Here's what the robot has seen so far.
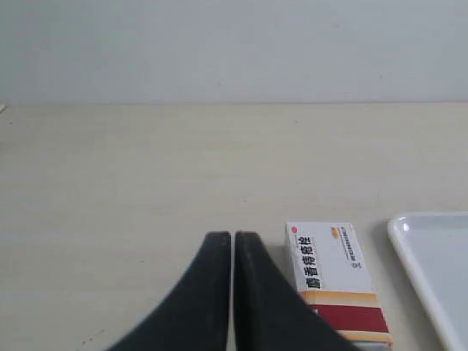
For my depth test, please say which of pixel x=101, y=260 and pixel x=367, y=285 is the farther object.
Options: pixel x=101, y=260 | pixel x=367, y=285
pixel x=101, y=260
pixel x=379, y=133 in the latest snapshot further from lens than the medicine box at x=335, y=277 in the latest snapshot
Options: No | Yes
Yes
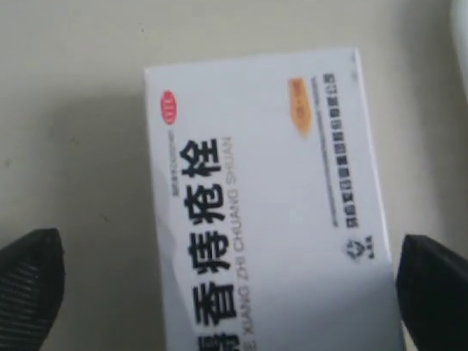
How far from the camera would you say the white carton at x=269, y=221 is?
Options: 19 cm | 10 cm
10 cm
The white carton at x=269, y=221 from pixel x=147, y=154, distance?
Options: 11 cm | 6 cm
6 cm
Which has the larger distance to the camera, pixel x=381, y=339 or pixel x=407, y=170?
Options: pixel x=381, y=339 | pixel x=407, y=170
pixel x=407, y=170
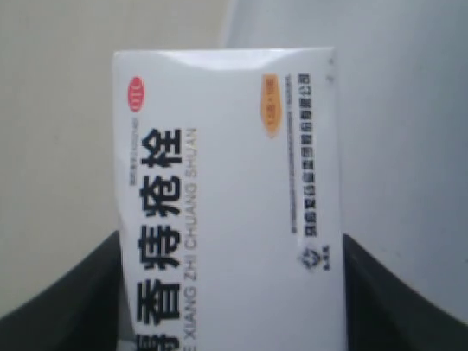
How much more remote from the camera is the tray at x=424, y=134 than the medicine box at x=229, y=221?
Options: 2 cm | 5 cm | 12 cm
12 cm
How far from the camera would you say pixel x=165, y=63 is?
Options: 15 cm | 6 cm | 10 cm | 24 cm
10 cm
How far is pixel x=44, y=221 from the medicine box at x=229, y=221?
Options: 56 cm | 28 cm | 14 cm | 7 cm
28 cm
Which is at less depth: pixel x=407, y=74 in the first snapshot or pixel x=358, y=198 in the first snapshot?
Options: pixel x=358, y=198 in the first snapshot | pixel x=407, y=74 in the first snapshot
pixel x=358, y=198 in the first snapshot
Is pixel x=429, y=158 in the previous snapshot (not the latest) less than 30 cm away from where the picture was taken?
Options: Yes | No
Yes
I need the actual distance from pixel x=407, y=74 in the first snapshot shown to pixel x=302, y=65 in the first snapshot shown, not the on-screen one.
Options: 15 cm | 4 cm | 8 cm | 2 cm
15 cm
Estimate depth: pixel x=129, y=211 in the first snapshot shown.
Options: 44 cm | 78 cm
44 cm
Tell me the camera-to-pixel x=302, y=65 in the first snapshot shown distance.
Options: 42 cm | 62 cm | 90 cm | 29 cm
62 cm
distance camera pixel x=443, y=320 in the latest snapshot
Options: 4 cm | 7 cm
7 cm
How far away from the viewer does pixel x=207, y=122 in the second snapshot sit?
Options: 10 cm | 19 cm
10 cm
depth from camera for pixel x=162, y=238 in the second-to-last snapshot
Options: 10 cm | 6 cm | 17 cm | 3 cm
10 cm
